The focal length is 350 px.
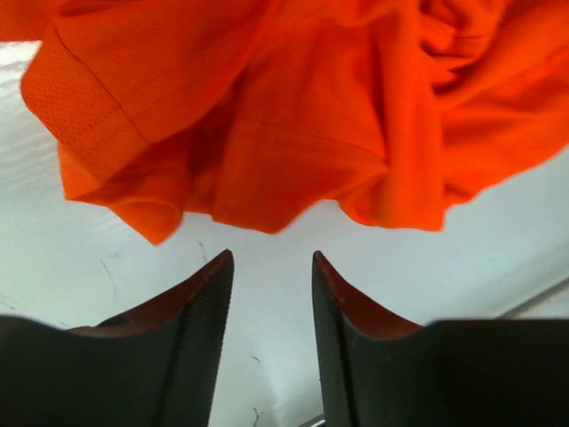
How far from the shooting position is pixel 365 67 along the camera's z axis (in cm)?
13.7

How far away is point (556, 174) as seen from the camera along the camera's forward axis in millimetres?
295

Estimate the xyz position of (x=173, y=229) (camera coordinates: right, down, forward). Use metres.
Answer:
(-0.054, 0.006, 0.169)

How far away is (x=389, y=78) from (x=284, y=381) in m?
0.289

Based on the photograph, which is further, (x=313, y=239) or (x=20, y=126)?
(x=313, y=239)

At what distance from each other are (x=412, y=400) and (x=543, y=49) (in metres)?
0.189

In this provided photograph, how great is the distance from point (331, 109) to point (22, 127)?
0.419 feet

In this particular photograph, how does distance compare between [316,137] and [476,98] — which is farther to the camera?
[476,98]

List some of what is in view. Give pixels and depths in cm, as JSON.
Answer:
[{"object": "hanging leg hems", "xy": [267, 115], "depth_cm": 13.8}]

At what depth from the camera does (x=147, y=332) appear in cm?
6.4

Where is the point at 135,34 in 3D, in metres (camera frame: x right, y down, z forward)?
(-0.045, -0.055, 0.104)

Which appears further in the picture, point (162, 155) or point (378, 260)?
point (378, 260)

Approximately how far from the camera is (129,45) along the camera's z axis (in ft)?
0.342

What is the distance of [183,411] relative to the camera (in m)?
0.079

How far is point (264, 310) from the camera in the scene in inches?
10.31

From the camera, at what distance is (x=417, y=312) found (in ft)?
1.128

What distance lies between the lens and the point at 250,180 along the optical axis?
150 mm

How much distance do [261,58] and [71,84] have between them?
0.065 meters
